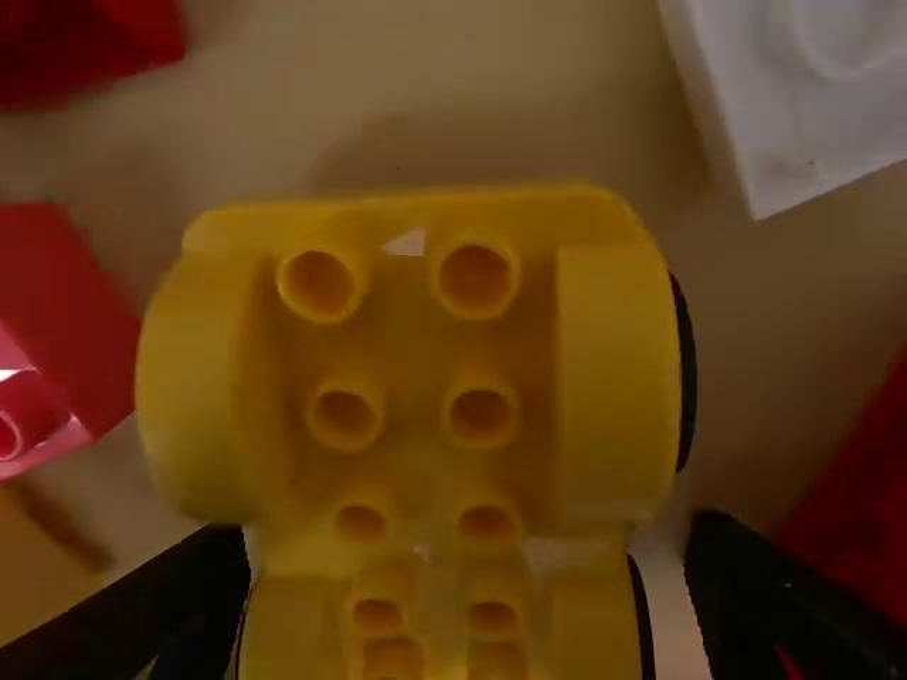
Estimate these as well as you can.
<question>A tight bounding box around the pink-red brick seen at (71, 327) must grow to also include the white brick seen at (794, 101). Which side edge has to be pushed outward, the left or right one?</question>
<answer>right</answer>
<question>Ignoring the half of the frame that the pink-red brick seen at (71, 327) is in, which half remains to look at, left or right?</question>
<answer>right</answer>
